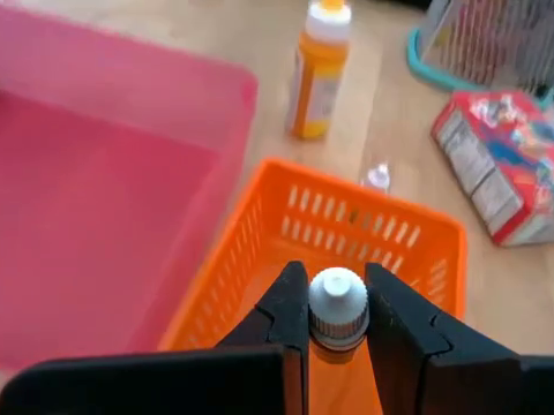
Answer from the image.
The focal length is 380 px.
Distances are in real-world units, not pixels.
**What's the distance between the spot at pixel (470,72) and the spot at pixel (545,72)? A rough figure will do.**
67 millimeters

**Is the spot at pixel (323,393) farther from the camera than the spot at pixel (428,127), or is it the other way around?**
the spot at pixel (428,127)

**Given the spot at pixel (470,72) and the spot at pixel (354,201), return the one closer to the camera.**
the spot at pixel (354,201)

**How much is the distance from the spot at pixel (526,100) to the spot at pixel (428,127)? A rough figure will do.**
79 millimeters

**How far do you reckon the spot at pixel (323,393) is from the spot at pixel (287,213)? A rough figure will do.**
96 millimeters

**At what distance from the camera does the spot at pixel (287,213) appear? A rough figure will do.**
213 millimeters

**Less than 400 millimeters from the camera: is that where the spot at pixel (526,100) is? True or false?**
true

**What's the camera depth reading for the spot at pixel (545,72)? A rough figure will do.**
334 millimeters

